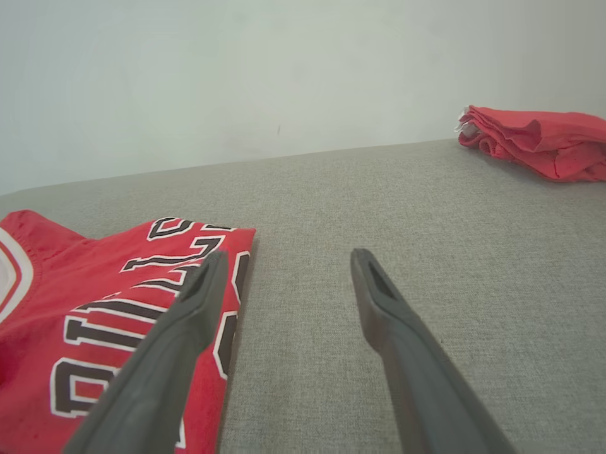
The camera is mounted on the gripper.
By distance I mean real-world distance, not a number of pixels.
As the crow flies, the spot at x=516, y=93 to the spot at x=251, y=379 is 645 mm.
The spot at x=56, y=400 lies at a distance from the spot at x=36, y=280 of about 111 mm.
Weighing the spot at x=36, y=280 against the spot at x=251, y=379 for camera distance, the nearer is the spot at x=251, y=379.
